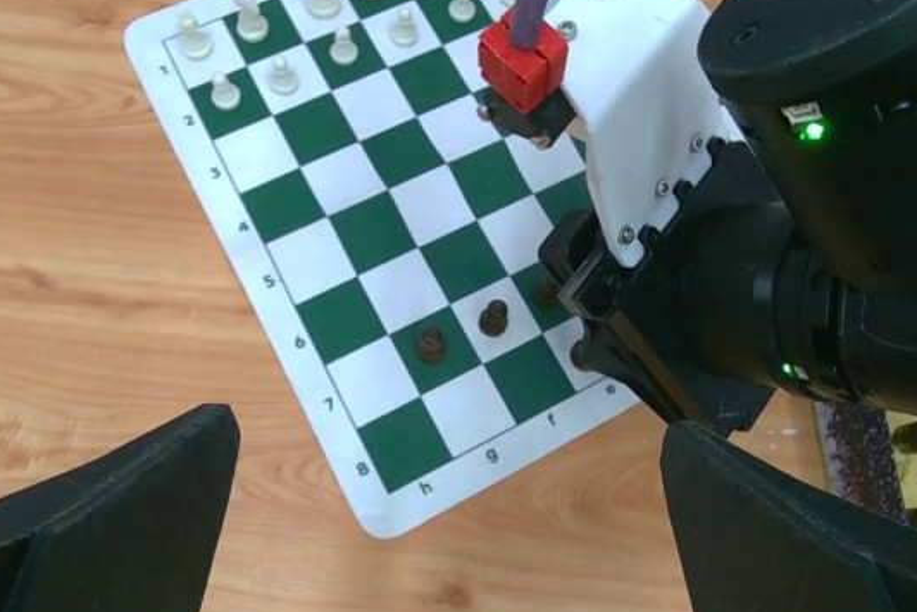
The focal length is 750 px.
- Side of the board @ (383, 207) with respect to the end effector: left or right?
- Left for the board.
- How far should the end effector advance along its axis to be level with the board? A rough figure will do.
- About 24 cm along the axis.
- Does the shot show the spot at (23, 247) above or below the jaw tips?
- In the shot, the spot at (23, 247) is above the jaw tips.
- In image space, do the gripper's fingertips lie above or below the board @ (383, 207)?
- The gripper's fingertips appear below the board @ (383, 207) in the shot.
